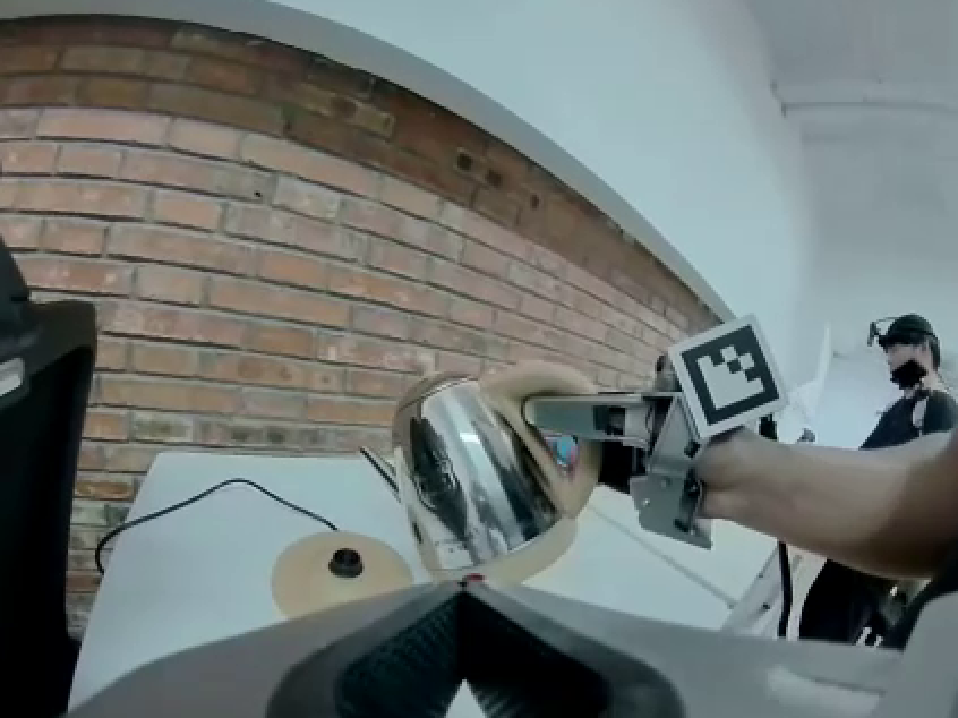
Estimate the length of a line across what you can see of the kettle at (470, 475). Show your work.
Actual span ~ 17.8 cm
Endpoints: (397, 481), (598, 465)
Apparent span = sqrt((598 - 397)**2 + (481 - 465)**2) = 202 px
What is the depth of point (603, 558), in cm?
52.8
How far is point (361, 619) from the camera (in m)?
0.076
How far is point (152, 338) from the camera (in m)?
0.426
